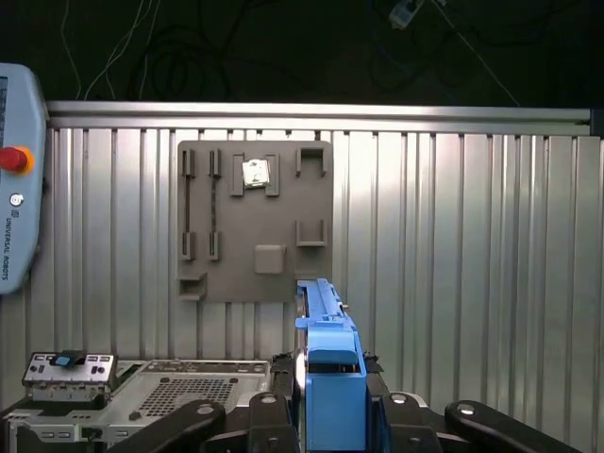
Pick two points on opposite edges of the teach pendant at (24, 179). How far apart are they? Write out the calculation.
Actual span ≈ 27.5 cm
Edge pixels: (24, 66), (24, 281)
Apparent span = 281 − 66 = 215 px
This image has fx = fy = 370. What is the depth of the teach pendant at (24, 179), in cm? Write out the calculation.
Distance = focal length × actual span / apparent span = 370 × 27.5 / 215 = 47.3 cm
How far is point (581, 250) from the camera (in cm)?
51.7
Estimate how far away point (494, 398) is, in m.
0.517
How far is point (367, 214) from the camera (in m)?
0.512
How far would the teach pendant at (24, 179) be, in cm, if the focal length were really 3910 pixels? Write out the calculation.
Distance = focal length × actual span / apparent span = 3910 × 27.5 / 215 = 500.1 cm
